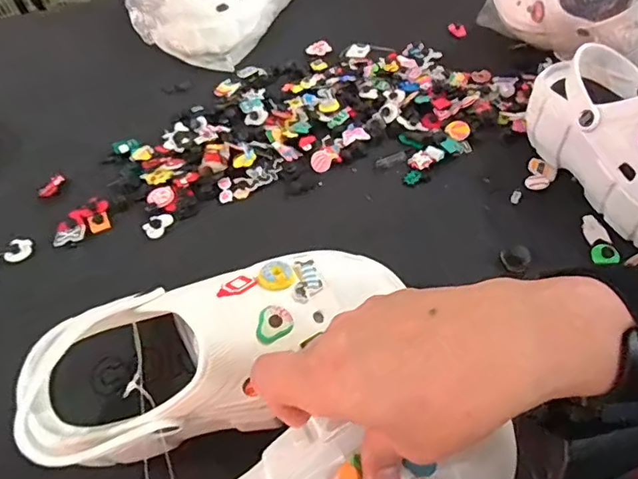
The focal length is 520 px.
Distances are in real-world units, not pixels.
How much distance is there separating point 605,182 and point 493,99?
0.704 ft

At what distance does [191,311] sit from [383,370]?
0.161 m

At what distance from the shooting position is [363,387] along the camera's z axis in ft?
0.681

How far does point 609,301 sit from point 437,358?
69 millimetres

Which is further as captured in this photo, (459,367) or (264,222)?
(264,222)

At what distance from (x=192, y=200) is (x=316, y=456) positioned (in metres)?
0.358

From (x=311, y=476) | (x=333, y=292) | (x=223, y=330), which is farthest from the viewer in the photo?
(x=333, y=292)

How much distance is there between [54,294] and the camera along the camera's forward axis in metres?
0.514

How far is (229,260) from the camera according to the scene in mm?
508

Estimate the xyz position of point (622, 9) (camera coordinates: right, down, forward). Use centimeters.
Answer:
(31.2, -23.7, 48.1)

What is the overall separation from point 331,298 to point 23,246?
0.359 m

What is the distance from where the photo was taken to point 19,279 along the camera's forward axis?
1.741 ft

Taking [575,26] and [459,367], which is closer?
[459,367]

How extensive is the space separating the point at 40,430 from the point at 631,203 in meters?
0.464

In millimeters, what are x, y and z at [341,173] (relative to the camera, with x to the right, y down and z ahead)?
(27, -72, 562)

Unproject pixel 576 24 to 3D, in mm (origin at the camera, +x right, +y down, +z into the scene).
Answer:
(292, -244, 539)

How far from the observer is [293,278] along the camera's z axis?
35.4cm

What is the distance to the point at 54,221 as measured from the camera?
58.1 centimetres

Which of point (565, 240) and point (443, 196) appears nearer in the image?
point (565, 240)

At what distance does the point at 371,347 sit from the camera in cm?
21.0

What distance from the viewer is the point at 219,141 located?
0.605 m

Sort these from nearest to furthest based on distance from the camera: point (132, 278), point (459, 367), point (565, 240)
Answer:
1. point (459, 367)
2. point (565, 240)
3. point (132, 278)

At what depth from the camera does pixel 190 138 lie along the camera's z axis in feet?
2.021
